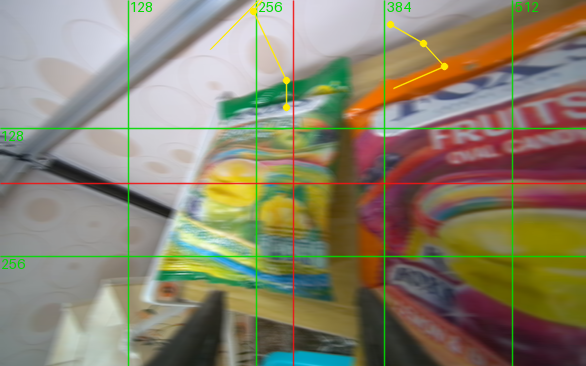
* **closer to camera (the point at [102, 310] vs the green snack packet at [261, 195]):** The green snack packet at [261, 195].
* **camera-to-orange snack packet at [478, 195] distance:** 7.5cm.
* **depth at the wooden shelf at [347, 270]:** 12.0cm.
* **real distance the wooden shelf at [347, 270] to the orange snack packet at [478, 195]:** 7.1cm.
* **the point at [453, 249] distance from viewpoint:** 7.7cm.
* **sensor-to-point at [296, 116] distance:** 15.1cm.
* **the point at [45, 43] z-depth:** 30.8cm.
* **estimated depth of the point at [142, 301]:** 30.2cm.
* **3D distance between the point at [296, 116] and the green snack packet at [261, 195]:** 6.2cm.
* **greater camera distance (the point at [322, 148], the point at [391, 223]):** The point at [322, 148].
